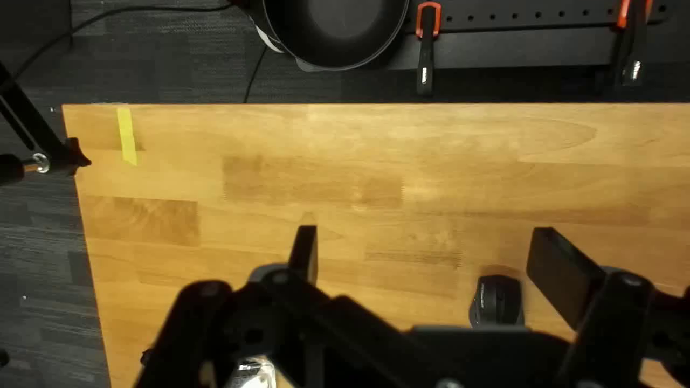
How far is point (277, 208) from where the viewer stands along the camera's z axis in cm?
59.7

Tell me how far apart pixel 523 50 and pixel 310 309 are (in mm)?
489

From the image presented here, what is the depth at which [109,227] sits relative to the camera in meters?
0.686

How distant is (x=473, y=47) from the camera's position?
1.611ft

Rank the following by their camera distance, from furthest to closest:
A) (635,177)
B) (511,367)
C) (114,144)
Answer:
(114,144) → (635,177) → (511,367)

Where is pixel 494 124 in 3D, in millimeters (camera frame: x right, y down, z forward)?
(184, -90, 495)

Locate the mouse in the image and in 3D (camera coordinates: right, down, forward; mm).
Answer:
(497, 299), at (197, 135, 516)

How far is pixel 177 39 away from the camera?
1.409 metres

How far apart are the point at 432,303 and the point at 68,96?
5.505ft

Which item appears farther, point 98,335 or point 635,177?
point 98,335

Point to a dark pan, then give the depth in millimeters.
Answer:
[337, 32], 530 millimeters

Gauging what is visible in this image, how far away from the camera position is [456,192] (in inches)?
20.69

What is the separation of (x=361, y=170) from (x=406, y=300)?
0.204 metres

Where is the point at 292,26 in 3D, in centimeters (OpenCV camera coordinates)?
(-7.2, -22.9, 53.4)

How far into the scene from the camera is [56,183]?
1774mm

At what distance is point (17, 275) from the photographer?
6.495 feet

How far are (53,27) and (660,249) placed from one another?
194.0cm

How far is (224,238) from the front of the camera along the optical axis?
633 mm
